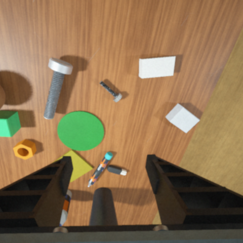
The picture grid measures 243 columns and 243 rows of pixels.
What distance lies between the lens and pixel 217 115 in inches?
53.48

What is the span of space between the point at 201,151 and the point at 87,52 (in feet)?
5.34

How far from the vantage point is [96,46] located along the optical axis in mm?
241

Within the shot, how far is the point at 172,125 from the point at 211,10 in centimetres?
21.3

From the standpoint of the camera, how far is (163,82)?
0.945 ft

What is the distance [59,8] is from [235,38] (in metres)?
0.30

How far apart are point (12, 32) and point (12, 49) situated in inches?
1.04

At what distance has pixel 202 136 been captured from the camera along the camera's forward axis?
1449mm

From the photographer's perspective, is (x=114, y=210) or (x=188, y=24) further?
(x=114, y=210)

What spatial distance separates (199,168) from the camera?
5.451 feet

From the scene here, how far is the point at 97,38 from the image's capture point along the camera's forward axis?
23.6 centimetres

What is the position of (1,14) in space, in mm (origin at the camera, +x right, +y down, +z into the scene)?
(-187, -167, 201)

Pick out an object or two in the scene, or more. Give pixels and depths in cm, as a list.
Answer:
- block (156, 67): 25.2 cm
- coaster (80, 130): 30.8 cm
- cube (3, 123): 24.0 cm
- marker (100, 168): 35.1 cm
- bolt (111, 92): 26.9 cm

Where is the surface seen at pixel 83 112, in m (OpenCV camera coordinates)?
(-0.081, -0.019, 0.289)

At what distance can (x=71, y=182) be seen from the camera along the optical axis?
38.2 cm

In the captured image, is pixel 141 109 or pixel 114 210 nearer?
pixel 141 109

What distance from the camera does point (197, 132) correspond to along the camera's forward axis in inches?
55.93
